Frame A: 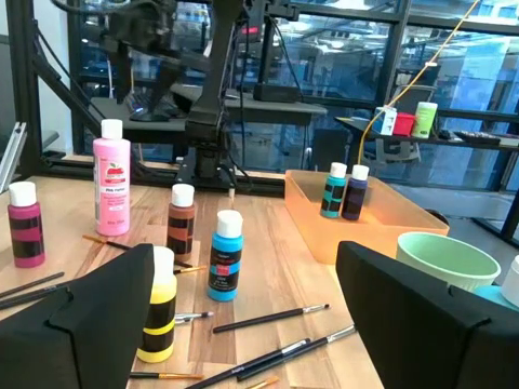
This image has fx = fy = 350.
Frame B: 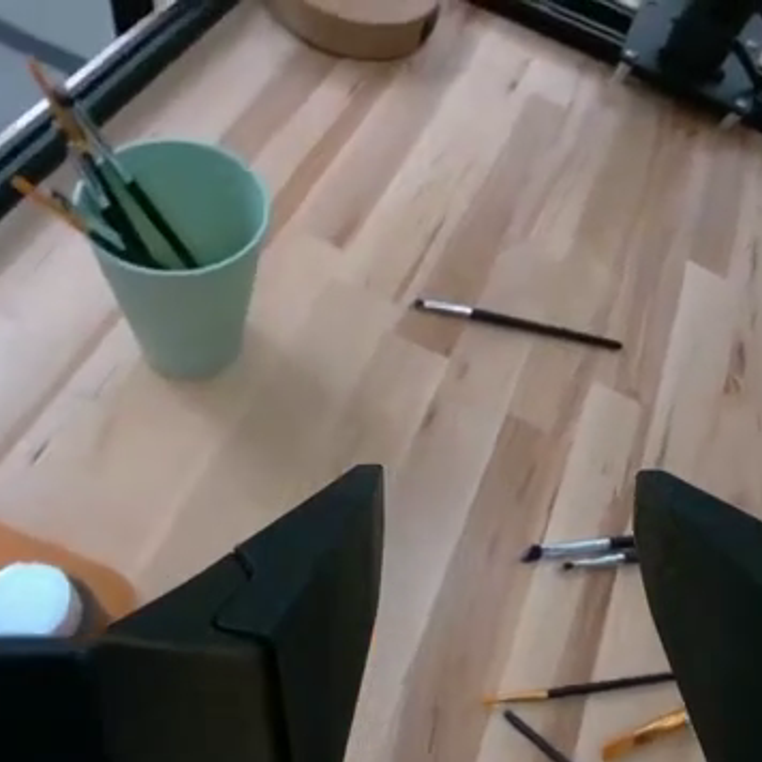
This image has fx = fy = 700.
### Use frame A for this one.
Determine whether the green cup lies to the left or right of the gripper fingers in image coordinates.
Right.

